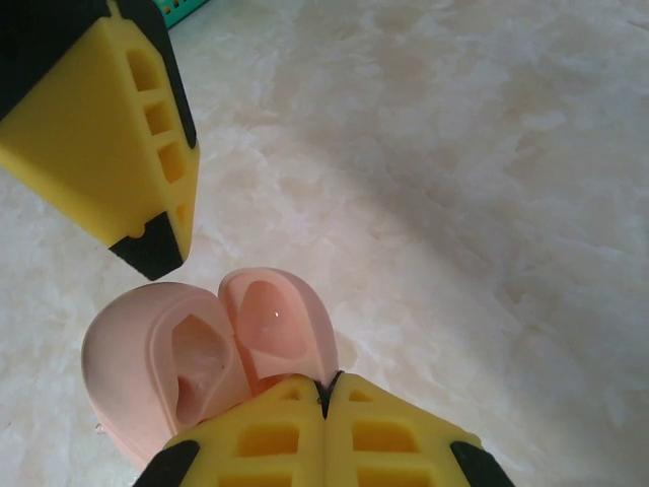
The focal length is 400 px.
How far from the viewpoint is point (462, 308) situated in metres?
0.22

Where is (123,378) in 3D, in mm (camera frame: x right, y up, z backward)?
(-37, -24, -73)

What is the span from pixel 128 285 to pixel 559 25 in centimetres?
36.4

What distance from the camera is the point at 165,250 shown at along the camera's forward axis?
4.29 inches

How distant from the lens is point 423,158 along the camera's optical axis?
0.27m

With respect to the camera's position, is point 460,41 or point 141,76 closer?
point 141,76

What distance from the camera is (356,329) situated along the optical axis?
22.9cm

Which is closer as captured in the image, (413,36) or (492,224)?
(492,224)

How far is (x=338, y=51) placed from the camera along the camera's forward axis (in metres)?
0.33

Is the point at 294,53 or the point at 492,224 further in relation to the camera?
the point at 294,53

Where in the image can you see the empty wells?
(198, 366)

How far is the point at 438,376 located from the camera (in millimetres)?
209

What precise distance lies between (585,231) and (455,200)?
2.90 inches

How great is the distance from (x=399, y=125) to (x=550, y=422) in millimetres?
204

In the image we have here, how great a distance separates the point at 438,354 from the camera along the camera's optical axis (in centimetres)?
21.3

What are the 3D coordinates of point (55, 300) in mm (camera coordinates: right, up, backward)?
(-193, -38, -282)

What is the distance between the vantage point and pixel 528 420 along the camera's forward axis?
0.629 ft

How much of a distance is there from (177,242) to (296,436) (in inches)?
2.49
